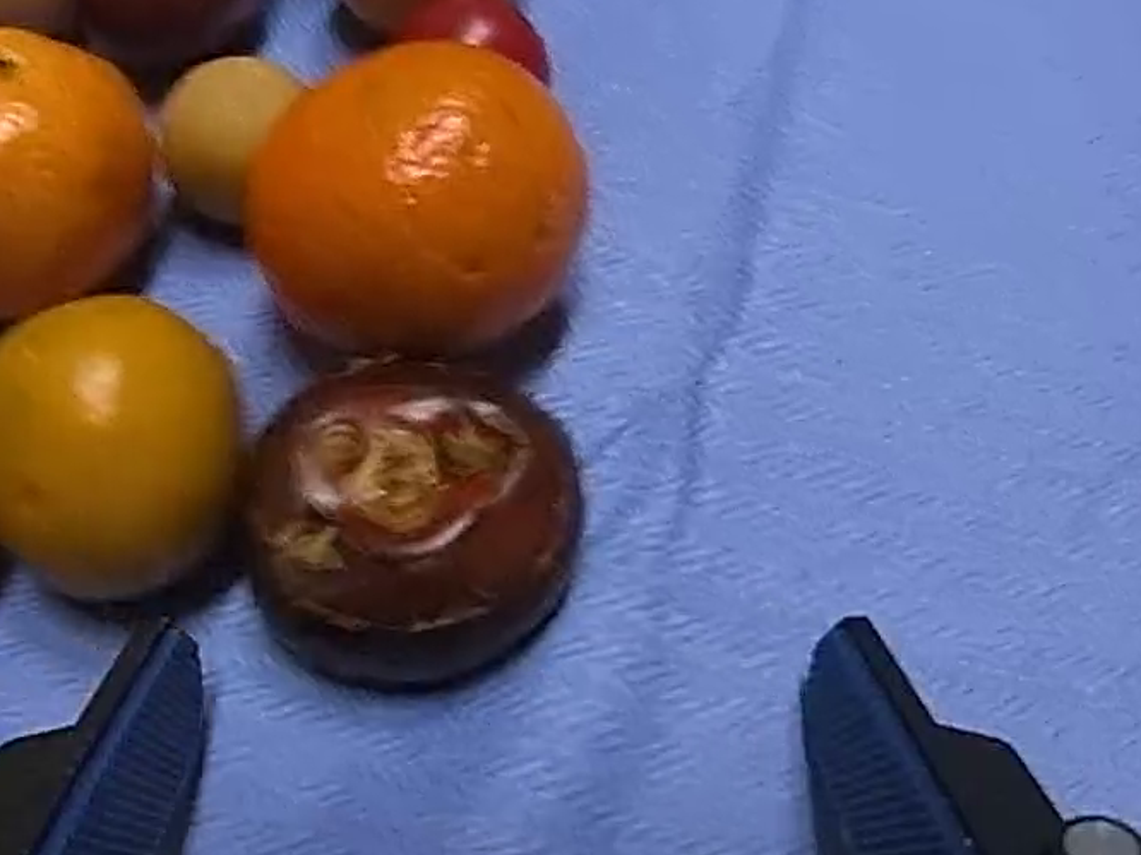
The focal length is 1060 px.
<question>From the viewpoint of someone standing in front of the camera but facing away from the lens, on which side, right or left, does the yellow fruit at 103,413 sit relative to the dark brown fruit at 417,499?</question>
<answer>Left</answer>
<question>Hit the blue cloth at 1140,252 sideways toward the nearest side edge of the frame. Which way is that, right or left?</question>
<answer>Right</answer>
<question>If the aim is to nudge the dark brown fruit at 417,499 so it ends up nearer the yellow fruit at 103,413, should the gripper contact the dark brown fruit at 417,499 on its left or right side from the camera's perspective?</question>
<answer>Right</answer>
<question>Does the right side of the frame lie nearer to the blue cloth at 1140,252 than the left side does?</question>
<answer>Yes</answer>
